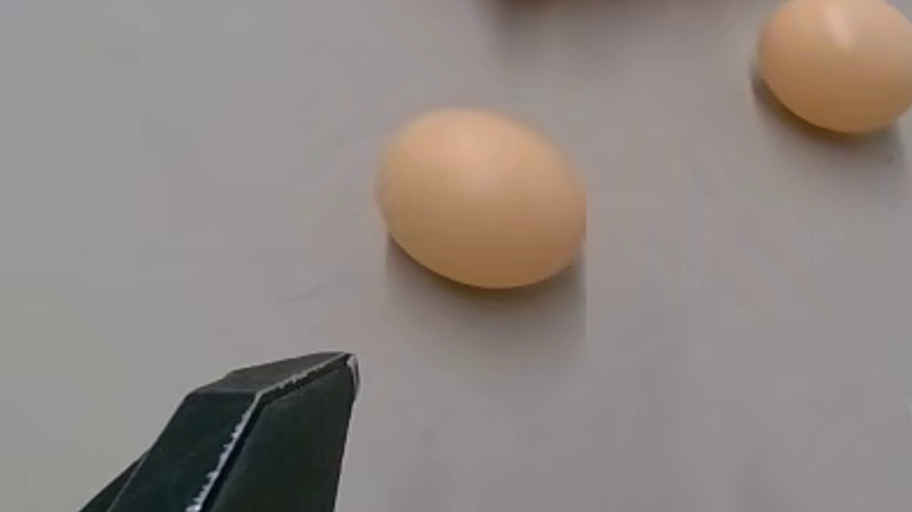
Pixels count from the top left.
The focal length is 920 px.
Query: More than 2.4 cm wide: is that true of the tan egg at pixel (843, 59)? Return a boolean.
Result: true
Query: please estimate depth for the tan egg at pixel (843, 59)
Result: 25.1 cm
